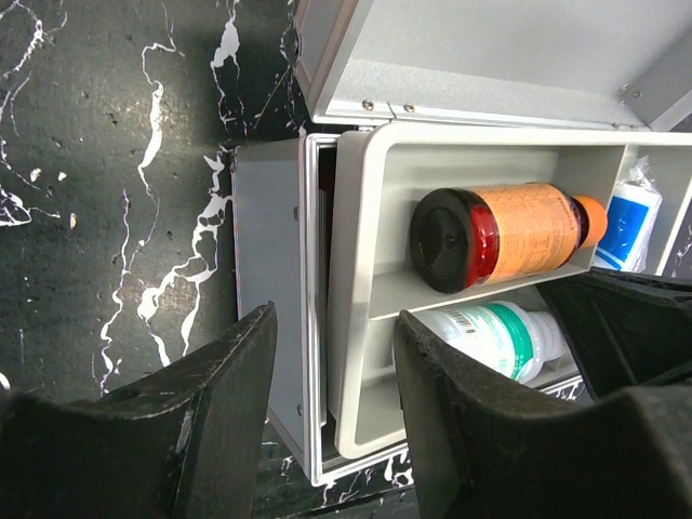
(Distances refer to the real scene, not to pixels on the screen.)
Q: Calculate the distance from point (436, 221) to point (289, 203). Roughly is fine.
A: approximately 0.07m
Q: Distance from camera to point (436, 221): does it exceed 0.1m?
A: yes
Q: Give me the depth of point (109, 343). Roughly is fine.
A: approximately 0.25m
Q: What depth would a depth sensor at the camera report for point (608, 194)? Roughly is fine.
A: approximately 0.22m
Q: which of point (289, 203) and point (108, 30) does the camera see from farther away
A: point (108, 30)
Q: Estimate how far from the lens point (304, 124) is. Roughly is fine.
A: approximately 0.28m
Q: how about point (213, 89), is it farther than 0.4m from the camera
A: no
